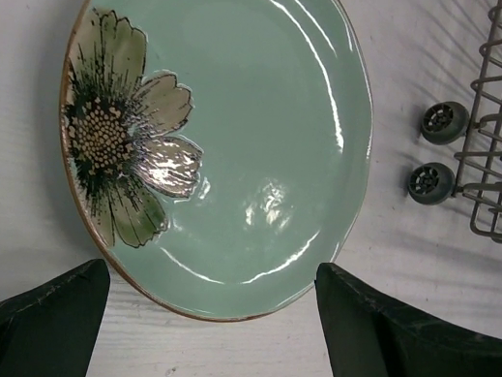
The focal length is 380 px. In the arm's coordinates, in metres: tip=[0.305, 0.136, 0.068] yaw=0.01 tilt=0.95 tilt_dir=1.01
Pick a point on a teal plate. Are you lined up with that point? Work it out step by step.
Teal plate: pixel (217, 109)
Where the gripper would land if lowered straight down: (157, 251)
Gap right in the picture ≈ 0.042 m
Gap up in the picture ≈ 0.073 m
Picture right, in the arm's axes = (cos(yaw), sin(yaw)) = (cos(0.01), sin(0.01)) = (1.000, 0.010)
Picture up, in the arm's axes = (-sin(yaw), cos(yaw)) = (-0.010, 1.000)
Move = gap right * picture right + gap up * picture up = 0.042 * (1.000, 0.010) + 0.073 * (-0.010, 1.000) = (0.041, 0.073) m
Goal = tip + move = (0.305, 0.136) + (0.041, 0.073) = (0.346, 0.209) m
Length of the move = sqrt(0.041^2 + 0.073^2) = 0.084 m
Lined up (within 0.02 m)? 0.084 >= 0.02, so no
